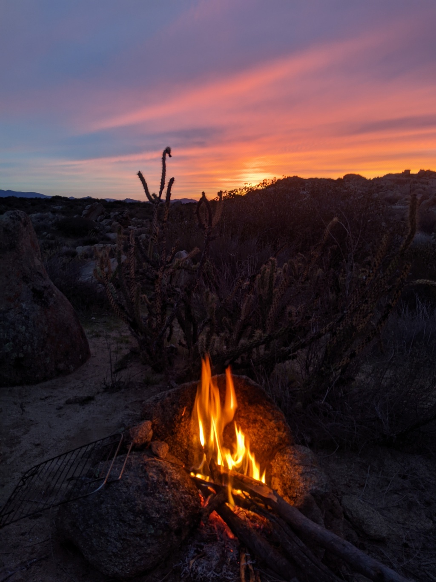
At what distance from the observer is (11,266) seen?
391 cm

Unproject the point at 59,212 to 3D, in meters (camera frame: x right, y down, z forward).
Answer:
(-12.85, -6.37, 30.88)

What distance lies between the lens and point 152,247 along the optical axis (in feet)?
12.6

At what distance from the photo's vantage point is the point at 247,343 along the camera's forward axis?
303 cm

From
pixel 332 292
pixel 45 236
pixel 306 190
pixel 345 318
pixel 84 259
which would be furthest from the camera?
pixel 45 236

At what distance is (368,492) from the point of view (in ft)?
7.88

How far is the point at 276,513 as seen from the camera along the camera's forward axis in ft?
5.96

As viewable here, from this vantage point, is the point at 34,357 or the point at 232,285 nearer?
the point at 34,357

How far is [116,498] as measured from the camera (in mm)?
1805

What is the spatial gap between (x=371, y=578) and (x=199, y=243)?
7.36m

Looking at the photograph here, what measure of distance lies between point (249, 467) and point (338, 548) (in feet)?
2.41

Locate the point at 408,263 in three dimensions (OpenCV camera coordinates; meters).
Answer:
(1.23, -0.18, 2.46)

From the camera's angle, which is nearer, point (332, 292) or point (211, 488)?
point (211, 488)

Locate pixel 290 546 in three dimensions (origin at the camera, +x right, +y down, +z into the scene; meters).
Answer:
(0.32, 1.13, 1.69)

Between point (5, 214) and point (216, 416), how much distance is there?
325cm

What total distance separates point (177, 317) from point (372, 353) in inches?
94.3

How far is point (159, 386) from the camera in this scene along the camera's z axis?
143 inches

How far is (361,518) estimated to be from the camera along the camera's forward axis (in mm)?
2084

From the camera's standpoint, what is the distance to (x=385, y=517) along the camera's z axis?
2.21 meters

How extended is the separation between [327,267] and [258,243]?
13.8 feet

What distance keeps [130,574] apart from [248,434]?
38.9 inches

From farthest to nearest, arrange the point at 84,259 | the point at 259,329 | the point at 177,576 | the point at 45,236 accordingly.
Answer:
the point at 45,236
the point at 84,259
the point at 259,329
the point at 177,576
